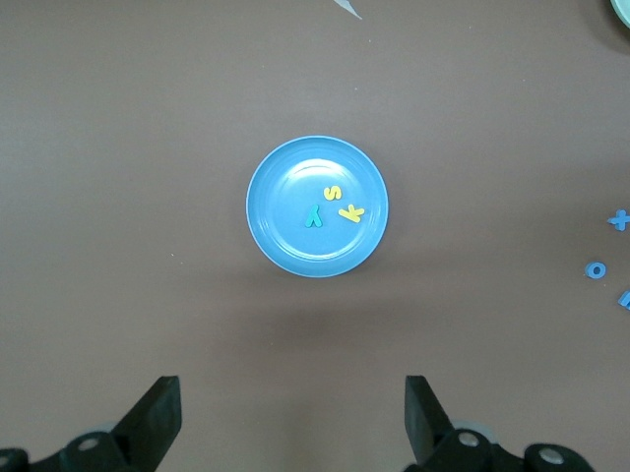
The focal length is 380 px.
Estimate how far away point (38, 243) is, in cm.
57.2
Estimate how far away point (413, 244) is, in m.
0.559
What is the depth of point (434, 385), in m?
0.591
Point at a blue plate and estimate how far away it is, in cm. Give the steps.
Pixel: (316, 206)
Edge pixels: (246, 206), (387, 206)
Size in the image = 387 - 246 = 141 px
Actual size ≈ 19.6 cm
Depth = focal length · actual size / size in the image = 380 · 19.6 / 141 = 52.8 cm
